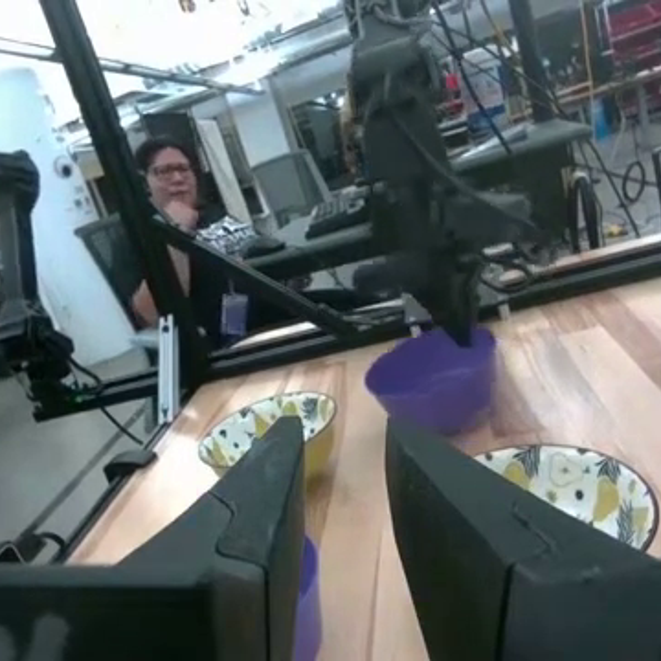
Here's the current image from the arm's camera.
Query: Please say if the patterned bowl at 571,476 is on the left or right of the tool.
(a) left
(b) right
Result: b
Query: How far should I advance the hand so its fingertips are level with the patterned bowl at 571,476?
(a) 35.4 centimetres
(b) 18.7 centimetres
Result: b
